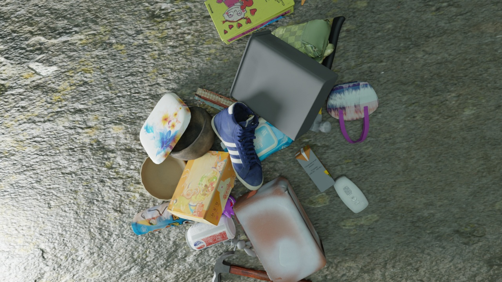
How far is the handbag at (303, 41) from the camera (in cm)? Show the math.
Opposite edges: (280, 26), (328, 55)
Actual span across the line of sight ≈ 15.1 cm
Apparent span = √((328 − 280)² + (55 − 26)²) = 56 px
Focal length ≈ 360 px
Distance from the camera = focal length × actual span ÷ apparent span = 360 × 15.1 ÷ 56 = 97.1 cm
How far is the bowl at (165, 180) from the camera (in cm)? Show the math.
Opposite edges: (140, 168), (184, 168)
Actual span across the line of sight ≈ 13.3 cm
Apparent span = 184 − 140 = 44 px
Distance from the camera = focal length × actual span ÷ apparent span = 360 × 13.3 ÷ 44 = 108.8 cm
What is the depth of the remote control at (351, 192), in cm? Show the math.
Opposite edges: (337, 178), (363, 209)
Actual span across the line of sight ≈ 11.8 cm
Apparent span = √((363 − 337)² + (209 − 178)²) = 40 px
Distance from the camera = focal length × actual span ÷ apparent span = 360 × 11.8 ÷ 40 = 106.2 cm
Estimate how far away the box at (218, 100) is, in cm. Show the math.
Opposite edges: (195, 93), (230, 105)
Actual span across the line of sight ≈ 10.8 cm
Apparent span = √((230 − 195)² + (105 − 93)²) = 37 px
Distance from the camera = focal length × actual span ÷ apparent span = 360 × 10.8 ÷ 37 = 105.1 cm
